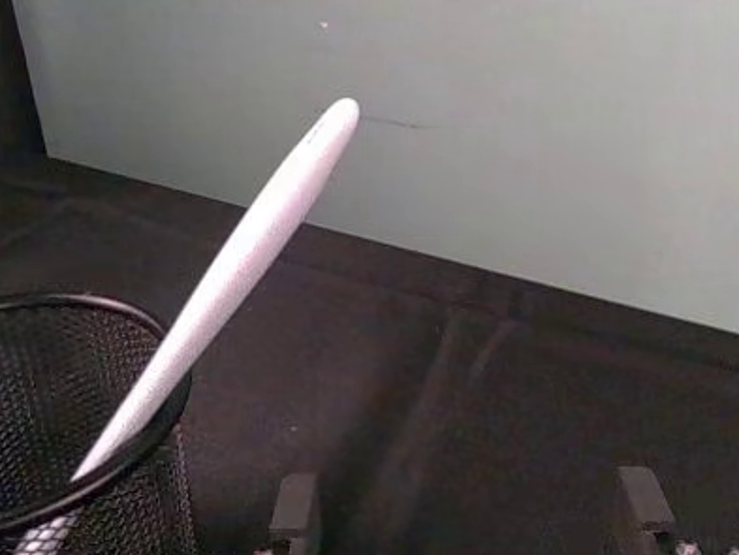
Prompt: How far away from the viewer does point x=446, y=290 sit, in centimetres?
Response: 40.7 centimetres.

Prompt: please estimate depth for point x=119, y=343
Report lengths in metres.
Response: 0.228 metres.

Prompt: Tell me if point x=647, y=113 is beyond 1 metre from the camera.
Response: Nope.

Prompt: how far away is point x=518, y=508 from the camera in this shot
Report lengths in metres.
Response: 0.299 metres.

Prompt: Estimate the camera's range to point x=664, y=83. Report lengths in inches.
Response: 24.5 inches.

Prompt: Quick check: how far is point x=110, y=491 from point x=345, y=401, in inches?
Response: 6.9 inches.

